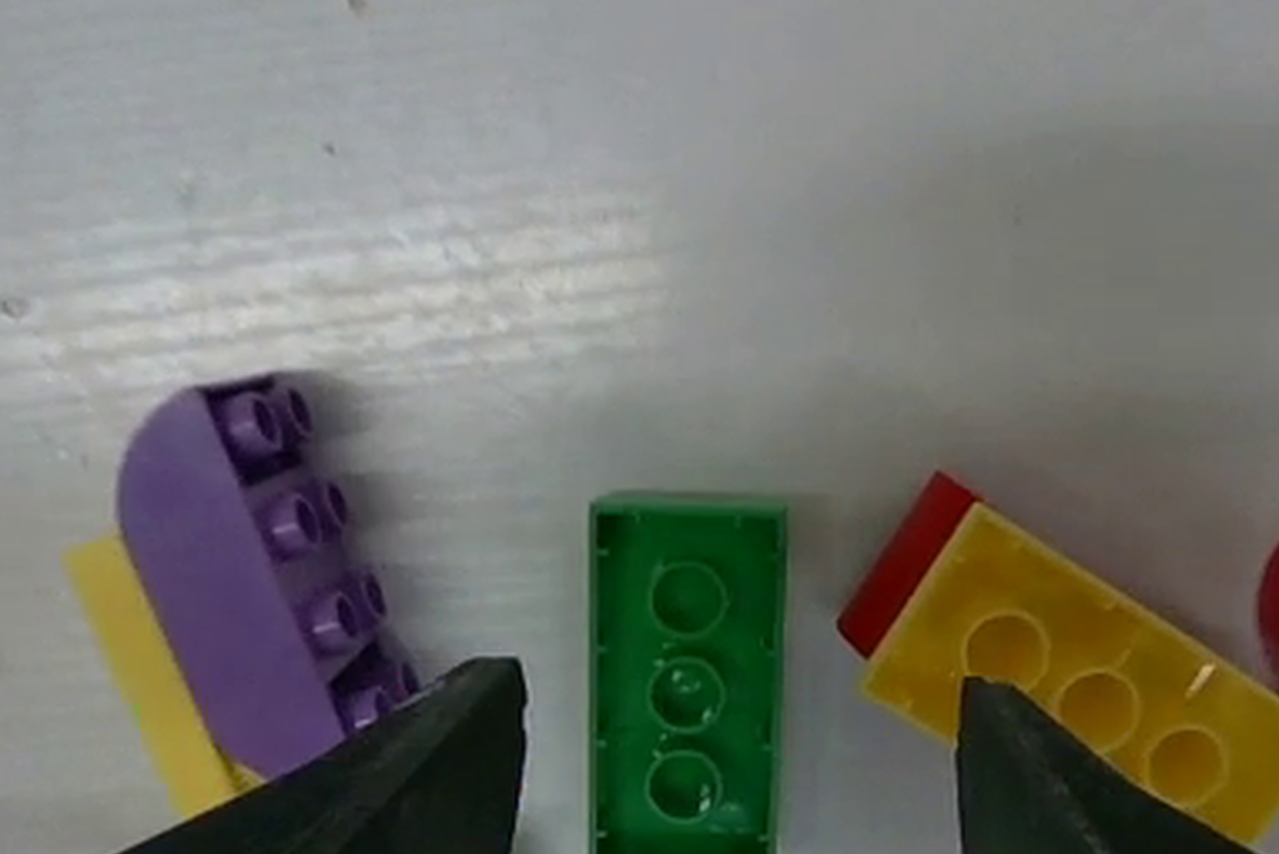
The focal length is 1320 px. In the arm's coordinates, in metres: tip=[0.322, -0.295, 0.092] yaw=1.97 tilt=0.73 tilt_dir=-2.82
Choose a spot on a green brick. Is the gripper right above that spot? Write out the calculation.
Green brick: at (684, 567)
Going straight down, the gripper lands at: (720, 593)
Offset right in the image ≈ -0.006 m
Offset up in the image ≈ 0.004 m
Image right, in the arm's axes = (cos(yaw), sin(yaw)) = (cos(1.97), sin(1.97)) = (-0.389, 0.921)
Image up, in the arm's axes = (-sin(yaw), cos(yaw)) = (-0.921, -0.389)
Move = offset right × image right + offset up × image up = -0.006 × (-0.389, 0.921) + 0.004 × (-0.921, -0.389) = (-0.001, -0.007) m
New position = tip + move = (0.322, -0.295) + (-0.001, -0.007) = (0.321, -0.302) m
Distance to move = √((-0.001)² + (-0.007)²) = 0.007 m
Lined up (within 0.02 m)? 0.007 < 0.02, so yes
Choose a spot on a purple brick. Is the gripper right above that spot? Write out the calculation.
Purple brick: at (266, 607)
Going straight down, the gripper lands at: (720, 593)
Offset right in the image ≈ -0.068 m
Offset up in the image ≈ 0.001 m
Image right, in the arm's axes = (cos(yaw), sin(yaw)) = (cos(1.97), sin(1.97)) = (-0.389, 0.921)
Image up, in the arm's axes = (-sin(yaw), cos(yaw)) = (-0.921, -0.389)
Move = offset right × image right + offset up × image up = -0.068 × (-0.389, 0.921) + 0.001 × (-0.921, -0.389) = (0.026, -0.063) m
New position = tip + move = (0.322, -0.295) + (0.026, -0.063) = (0.348, -0.358) m
Distance to move = √(0.026² + (-0.063)²) = 0.068 m
Lined up (within 0.02 m)? 0.068 ≥ 0.02, so no
